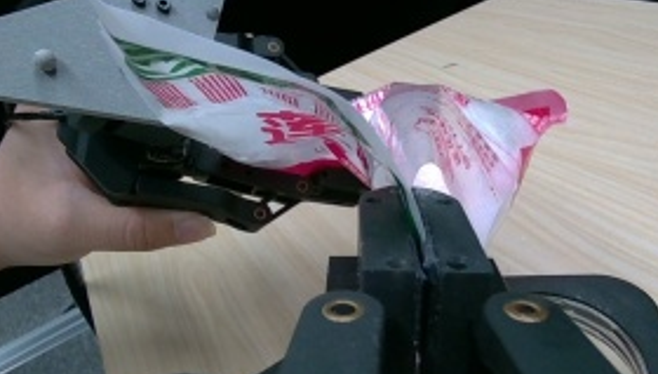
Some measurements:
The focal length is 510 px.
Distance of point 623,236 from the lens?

28.0 centimeters

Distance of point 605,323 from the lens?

15.1 centimeters

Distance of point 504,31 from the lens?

54.8 centimeters

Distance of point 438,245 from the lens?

8.4 centimeters

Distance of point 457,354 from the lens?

7.8 centimeters

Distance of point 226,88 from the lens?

12.3 centimeters

